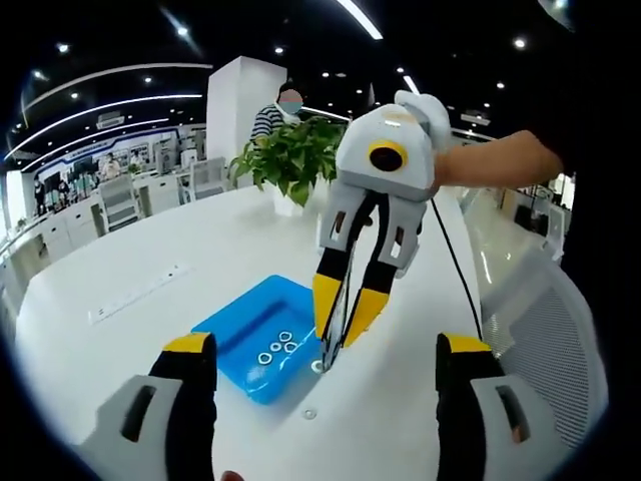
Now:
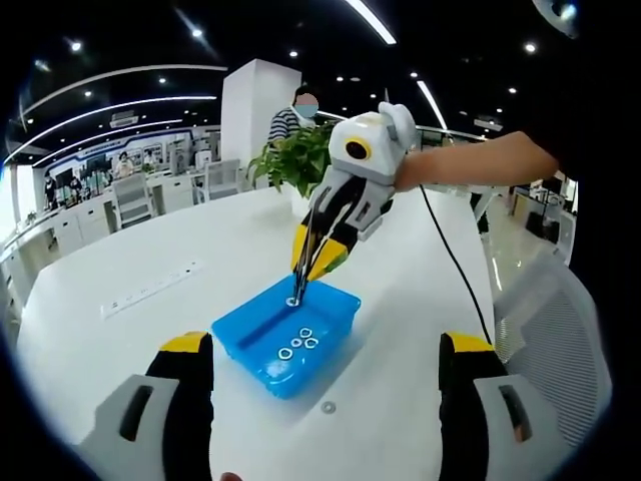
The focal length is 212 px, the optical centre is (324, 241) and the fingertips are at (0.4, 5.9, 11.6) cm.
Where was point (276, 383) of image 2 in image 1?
[254, 390]
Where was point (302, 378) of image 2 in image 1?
[281, 383]
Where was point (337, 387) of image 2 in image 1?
[317, 391]
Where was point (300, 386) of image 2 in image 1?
[280, 391]
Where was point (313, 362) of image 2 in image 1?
[292, 366]
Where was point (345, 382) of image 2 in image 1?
[327, 386]
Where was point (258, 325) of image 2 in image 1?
[239, 329]
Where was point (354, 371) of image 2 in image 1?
[335, 375]
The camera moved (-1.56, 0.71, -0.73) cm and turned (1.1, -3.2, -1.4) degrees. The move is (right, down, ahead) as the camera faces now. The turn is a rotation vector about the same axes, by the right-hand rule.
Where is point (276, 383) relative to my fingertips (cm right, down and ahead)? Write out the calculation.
In image 1: (254, 390)
Lens distortion: too large to triangulate
Depth: about 16.2 cm
Right of the camera: about -4.4 cm
Down from the camera: about 13.2 cm
From the fingertips = (right, down, depth) - fingertips = (-4.4, 13.2, 16.2) - (0.4, 5.9, 11.6) = (-4.8, 7.3, 4.6) cm
Between the fingers? no
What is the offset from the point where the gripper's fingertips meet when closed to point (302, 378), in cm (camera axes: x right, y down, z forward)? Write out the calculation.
In image 1: (281, 383)
Lens distortion: too large to triangulate
Depth: about 20.1 cm
Right of the camera: about -2.4 cm
Down from the camera: about 15.3 cm
From the fingertips = (right, down, depth) - fingertips = (-2.4, 15.3, 20.1) - (0.4, 5.9, 11.6) = (-2.8, 9.4, 8.5) cm
Between the fingers? no
